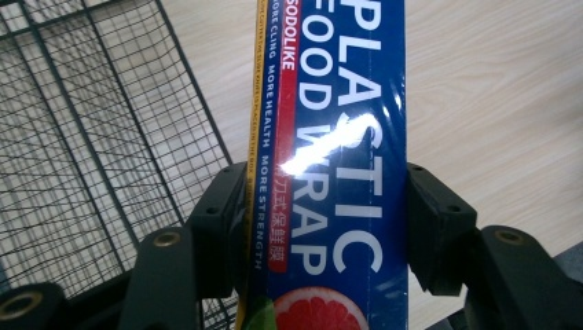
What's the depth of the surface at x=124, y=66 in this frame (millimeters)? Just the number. 319
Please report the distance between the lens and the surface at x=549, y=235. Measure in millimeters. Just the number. 385
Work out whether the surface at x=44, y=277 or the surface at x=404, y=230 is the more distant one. surface at x=44, y=277
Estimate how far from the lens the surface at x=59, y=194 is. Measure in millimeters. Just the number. 305
